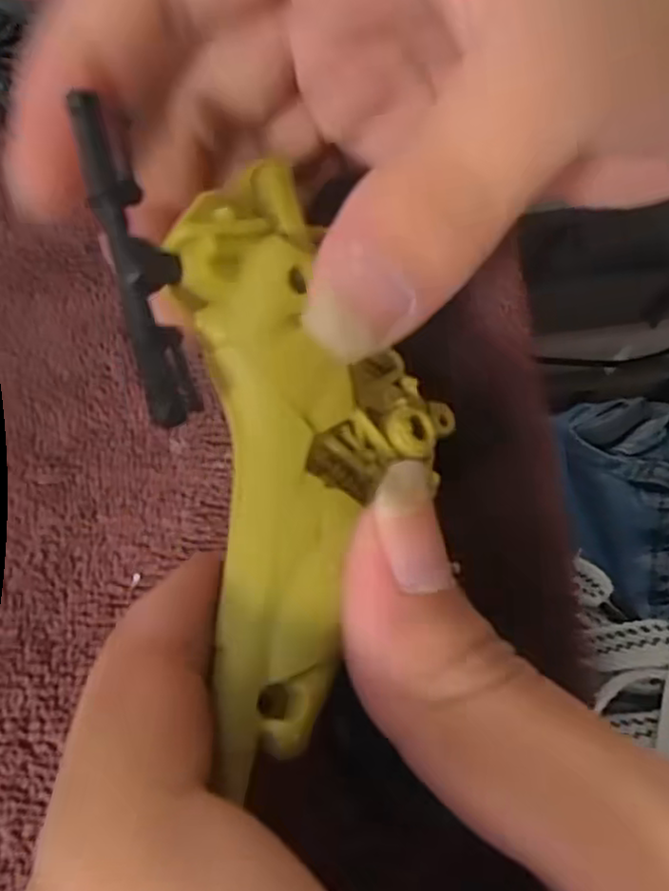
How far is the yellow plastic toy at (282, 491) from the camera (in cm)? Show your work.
Opposite edges: (81, 88), (238, 805)
True size ≈ 10.8 cm
Size in the image = sqrt((238 - 81)^2 + (805 - 88)^2) = 734 px
Focal length ≈ 680 px
Depth = focal length * true size / size in the image = 680 * 10.8 / 734 = 10.0 cm
